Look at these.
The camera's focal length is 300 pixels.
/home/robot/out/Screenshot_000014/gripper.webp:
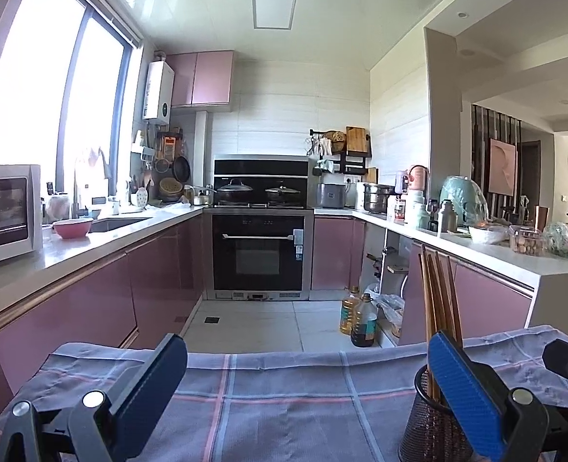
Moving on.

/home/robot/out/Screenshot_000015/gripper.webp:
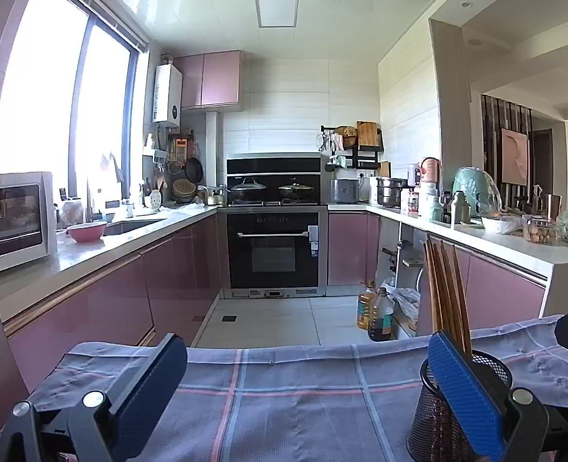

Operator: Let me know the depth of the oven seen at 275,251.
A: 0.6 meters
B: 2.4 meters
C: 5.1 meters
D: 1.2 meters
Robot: B
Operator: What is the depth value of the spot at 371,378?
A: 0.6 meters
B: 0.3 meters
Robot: B
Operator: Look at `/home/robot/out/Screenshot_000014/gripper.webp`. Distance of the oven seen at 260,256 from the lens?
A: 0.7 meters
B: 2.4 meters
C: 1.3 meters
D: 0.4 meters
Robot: B
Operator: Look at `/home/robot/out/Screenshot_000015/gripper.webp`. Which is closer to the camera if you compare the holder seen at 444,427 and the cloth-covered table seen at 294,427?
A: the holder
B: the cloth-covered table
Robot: A
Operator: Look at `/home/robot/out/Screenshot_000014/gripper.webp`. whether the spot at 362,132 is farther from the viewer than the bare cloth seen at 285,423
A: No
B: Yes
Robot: B
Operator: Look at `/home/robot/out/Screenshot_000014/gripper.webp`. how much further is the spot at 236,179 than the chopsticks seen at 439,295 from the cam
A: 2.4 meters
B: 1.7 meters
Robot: A
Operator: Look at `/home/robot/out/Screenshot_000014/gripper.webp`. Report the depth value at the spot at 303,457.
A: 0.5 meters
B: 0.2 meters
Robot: B
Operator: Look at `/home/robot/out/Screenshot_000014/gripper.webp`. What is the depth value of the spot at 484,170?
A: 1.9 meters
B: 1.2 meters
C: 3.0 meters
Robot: C
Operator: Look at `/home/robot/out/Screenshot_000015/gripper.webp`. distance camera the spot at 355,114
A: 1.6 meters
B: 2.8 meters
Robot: B
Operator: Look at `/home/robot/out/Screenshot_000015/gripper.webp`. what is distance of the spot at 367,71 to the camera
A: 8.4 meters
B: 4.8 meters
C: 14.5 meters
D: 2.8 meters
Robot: D
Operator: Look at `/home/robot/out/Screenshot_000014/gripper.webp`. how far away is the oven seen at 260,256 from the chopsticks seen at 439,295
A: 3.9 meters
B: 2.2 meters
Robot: B
